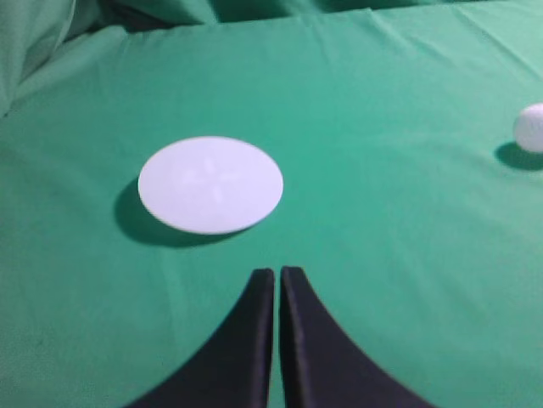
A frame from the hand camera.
### The white round plate at (206, 184) closer than 10 cm to the fingertips? Return a boolean.
False

### Does the TCP fall short of the ball at (529, 125) after 11 cm along its heading? Return a boolean.
True

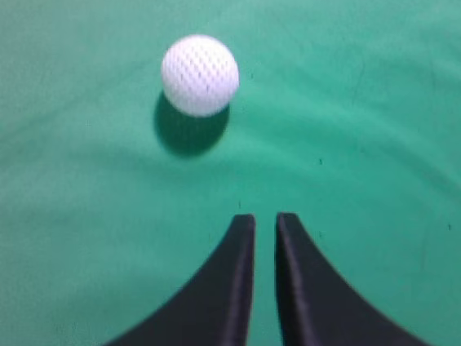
### The ball closer than 5 cm to the fingertips? Return a boolean.
False

